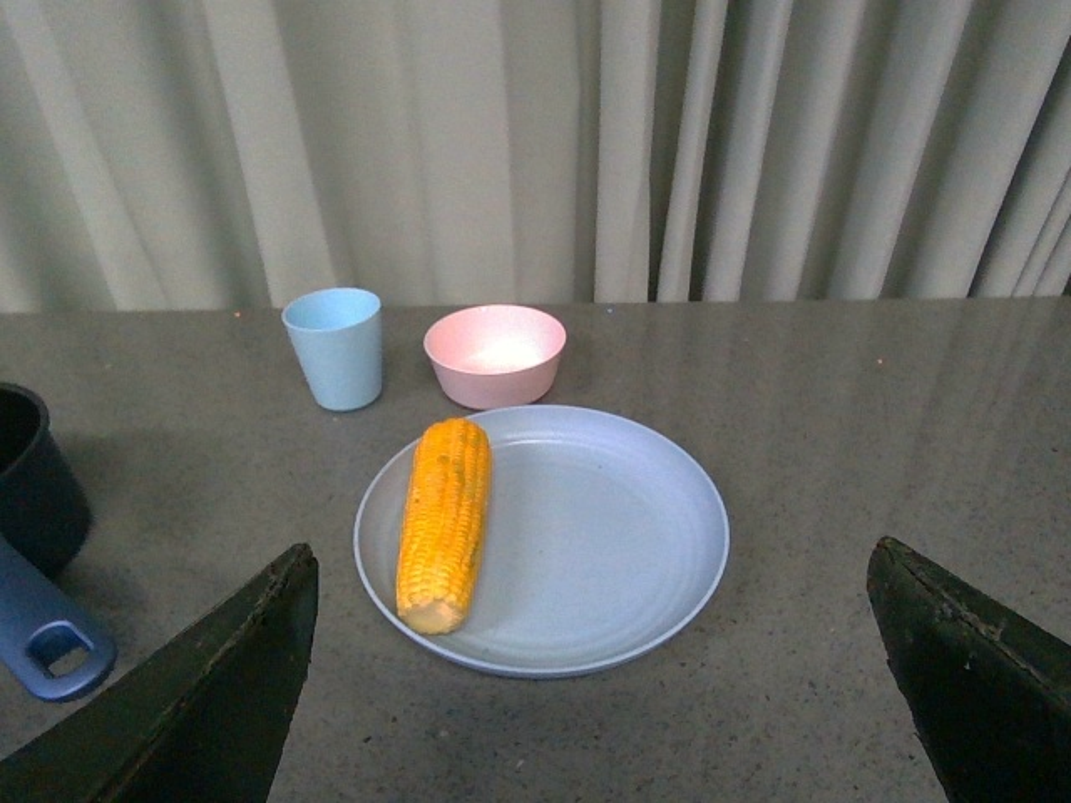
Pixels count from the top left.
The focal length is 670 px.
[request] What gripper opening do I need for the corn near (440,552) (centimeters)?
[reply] 4.5 centimeters
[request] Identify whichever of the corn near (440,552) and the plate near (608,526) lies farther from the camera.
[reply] the plate
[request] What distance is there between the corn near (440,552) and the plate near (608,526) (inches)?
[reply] 4.8 inches
